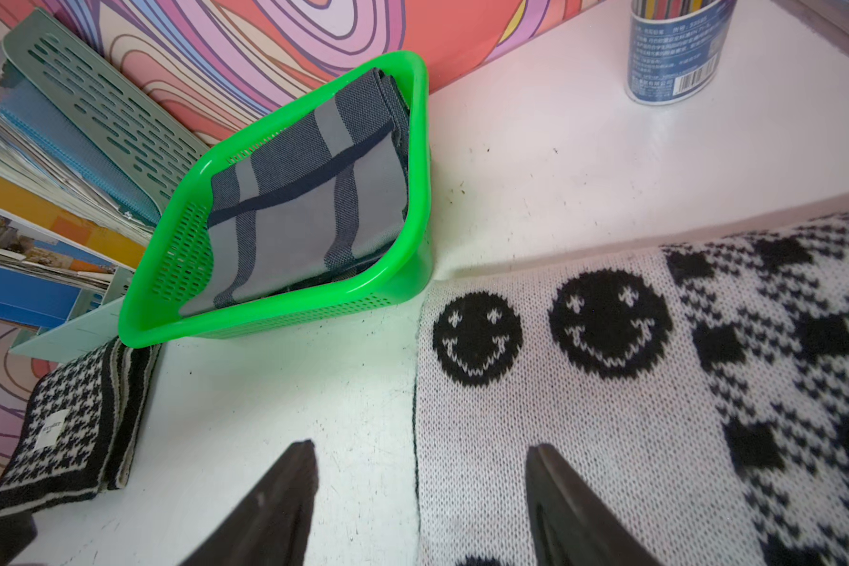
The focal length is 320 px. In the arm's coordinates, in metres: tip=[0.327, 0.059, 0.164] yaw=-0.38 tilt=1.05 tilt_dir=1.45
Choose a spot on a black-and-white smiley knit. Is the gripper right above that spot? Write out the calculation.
Black-and-white smiley knit: pixel (701, 368)
Where the gripper would land: (507, 473)
Gap right in the picture ≈ 0.106 m
Gap up in the picture ≈ 0.045 m
Picture right, in the arm's axes = (cos(yaw), sin(yaw)) = (cos(-0.38), sin(-0.38)) = (0.929, -0.371)
Picture up, in the arm's axes = (-sin(yaw), cos(yaw)) = (0.371, 0.929)
Move = gap right × picture right + gap up × picture up = 0.106 × (0.929, -0.371) + 0.045 × (0.371, 0.929) = (0.115, 0.002) m
Target = tip + move = (0.327, 0.059) + (0.115, 0.002) = (0.442, 0.061) m
Length of the move = √(0.115² + 0.002²) = 0.115 m
Lined up (within 0.02 m)? 0.115 ≥ 0.02, so no
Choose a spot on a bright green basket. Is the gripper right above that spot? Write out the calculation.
Bright green basket: pixel (173, 271)
Where the gripper would land: (507, 473)
Gap right in the picture ≈ -0.386 m
Gap up in the picture ≈ 0.204 m
Picture right, in the arm's axes = (cos(yaw), sin(yaw)) = (cos(-0.38), sin(-0.38)) = (0.929, -0.371)
Picture up, in the arm's axes = (-sin(yaw), cos(yaw)) = (0.371, 0.929)
Move = gap right × picture right + gap up × picture up = -0.386 × (0.929, -0.371) + 0.204 × (0.371, 0.929) = (-0.283, 0.333) m
Target = tip + move = (0.327, 0.059) + (-0.283, 0.333) = (0.044, 0.392) m
Length of the move = √((-0.283)² + 0.333²) = 0.437 m
Lined up (within 0.02 m)? 0.437 ≥ 0.02, so no
